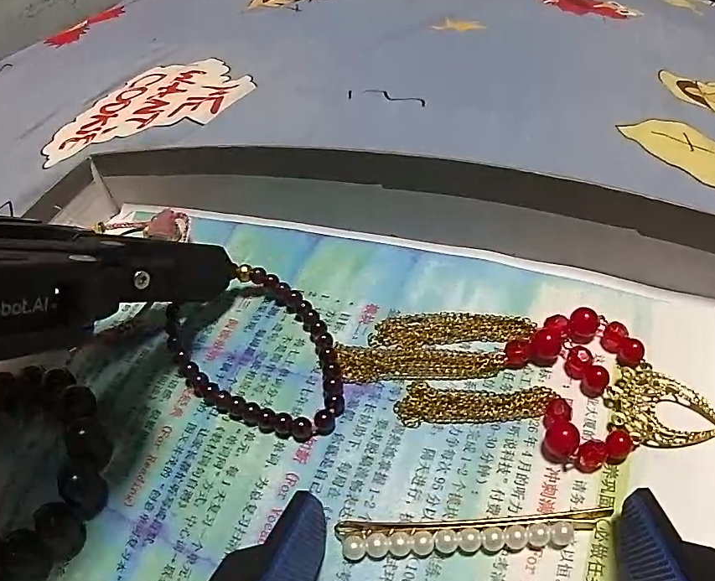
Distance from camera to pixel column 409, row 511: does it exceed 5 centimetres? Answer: yes
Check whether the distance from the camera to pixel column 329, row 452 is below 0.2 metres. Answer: yes
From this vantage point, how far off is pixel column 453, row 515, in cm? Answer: about 11.5 centimetres
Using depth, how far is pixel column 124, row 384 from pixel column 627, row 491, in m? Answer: about 0.157 metres
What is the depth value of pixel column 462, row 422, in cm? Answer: about 13.4 centimetres
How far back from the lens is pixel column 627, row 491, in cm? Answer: about 10.9 centimetres
